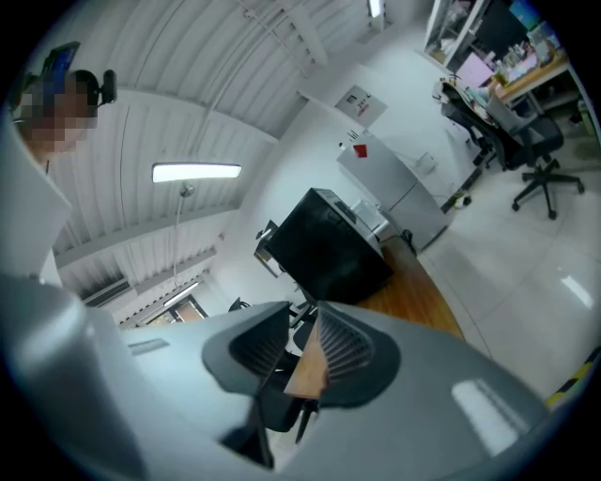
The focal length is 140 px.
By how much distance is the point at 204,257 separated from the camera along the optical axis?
3624 millimetres

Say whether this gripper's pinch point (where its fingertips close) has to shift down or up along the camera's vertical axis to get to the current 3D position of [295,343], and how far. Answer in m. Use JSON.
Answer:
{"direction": "down", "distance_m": 0.993}

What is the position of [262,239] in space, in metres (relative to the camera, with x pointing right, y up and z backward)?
(-0.732, -0.046, -2.574)

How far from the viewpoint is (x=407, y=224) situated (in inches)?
54.88

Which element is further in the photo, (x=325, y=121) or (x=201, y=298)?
(x=201, y=298)

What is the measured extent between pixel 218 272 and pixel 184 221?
9.764 ft

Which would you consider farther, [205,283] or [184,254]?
[205,283]

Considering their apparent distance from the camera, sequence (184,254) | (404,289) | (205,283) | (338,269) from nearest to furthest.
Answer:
(404,289) < (338,269) < (184,254) < (205,283)

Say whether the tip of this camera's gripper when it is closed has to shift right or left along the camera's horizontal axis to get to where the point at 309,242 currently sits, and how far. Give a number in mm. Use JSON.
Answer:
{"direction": "right", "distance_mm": 38}

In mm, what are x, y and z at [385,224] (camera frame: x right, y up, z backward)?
(629, 87, -973)

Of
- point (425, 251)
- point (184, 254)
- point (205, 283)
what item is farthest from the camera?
point (205, 283)

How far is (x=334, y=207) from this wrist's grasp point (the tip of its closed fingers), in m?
0.474

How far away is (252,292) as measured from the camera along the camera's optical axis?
3780 millimetres

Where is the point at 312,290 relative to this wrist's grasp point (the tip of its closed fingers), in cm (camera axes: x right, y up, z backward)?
(5.5, -19.9, -52.7)

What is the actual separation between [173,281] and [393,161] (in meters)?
5.189

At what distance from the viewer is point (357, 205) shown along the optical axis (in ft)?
3.524

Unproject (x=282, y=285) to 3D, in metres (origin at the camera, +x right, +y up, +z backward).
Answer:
(-0.455, -1.126, -3.164)

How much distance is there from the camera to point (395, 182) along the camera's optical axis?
4.355 ft

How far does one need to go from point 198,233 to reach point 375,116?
396.3cm

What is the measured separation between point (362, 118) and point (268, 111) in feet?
4.410

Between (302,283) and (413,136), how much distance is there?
2.166 metres

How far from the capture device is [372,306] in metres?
0.476

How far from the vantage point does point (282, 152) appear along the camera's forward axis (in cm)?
225.7

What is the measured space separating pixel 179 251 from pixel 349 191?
12.421 ft

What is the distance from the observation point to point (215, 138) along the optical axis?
57.73 inches

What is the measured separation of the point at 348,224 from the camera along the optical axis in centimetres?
49.5

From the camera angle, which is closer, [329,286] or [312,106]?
[329,286]
